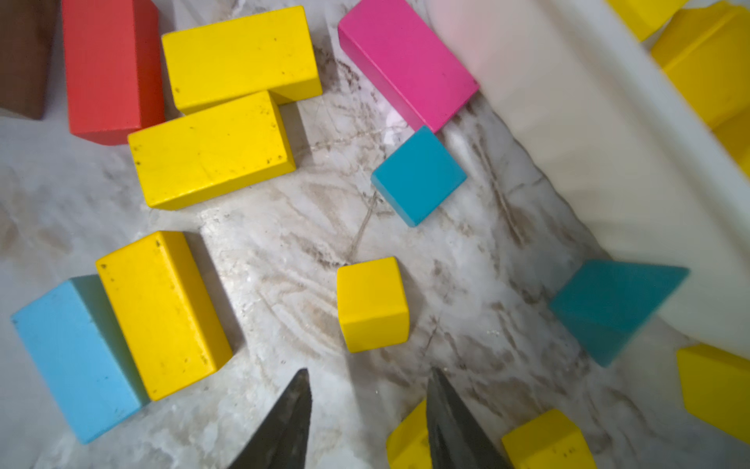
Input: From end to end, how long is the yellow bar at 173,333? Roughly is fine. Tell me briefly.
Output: I'd put the yellow bar at 173,333 at 6 centimeters.
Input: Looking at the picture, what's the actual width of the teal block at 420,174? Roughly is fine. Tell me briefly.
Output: Just about 3 centimeters.
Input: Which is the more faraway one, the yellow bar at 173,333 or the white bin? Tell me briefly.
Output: The yellow bar is the more distant one.
